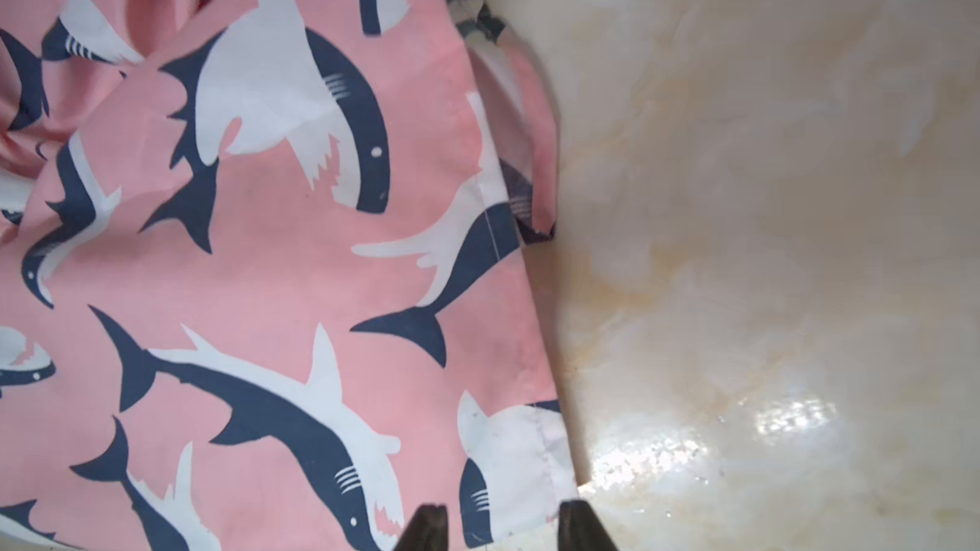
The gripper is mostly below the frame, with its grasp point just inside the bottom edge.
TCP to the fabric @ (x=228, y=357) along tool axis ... 92 mm
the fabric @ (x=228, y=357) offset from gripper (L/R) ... left: 123 mm
